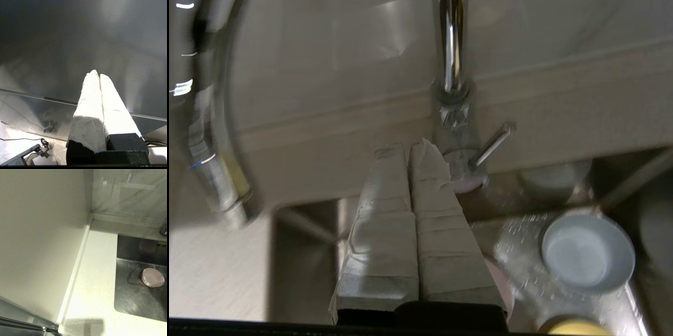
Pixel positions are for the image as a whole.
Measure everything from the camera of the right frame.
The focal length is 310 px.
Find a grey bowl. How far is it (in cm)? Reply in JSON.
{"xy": [586, 249], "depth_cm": 48.6}
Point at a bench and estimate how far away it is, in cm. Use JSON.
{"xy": [570, 127], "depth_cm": 36.5}
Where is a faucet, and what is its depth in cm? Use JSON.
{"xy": [450, 55], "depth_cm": 24.3}
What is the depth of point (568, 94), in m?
0.375
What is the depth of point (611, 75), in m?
0.363
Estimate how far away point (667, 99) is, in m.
0.350
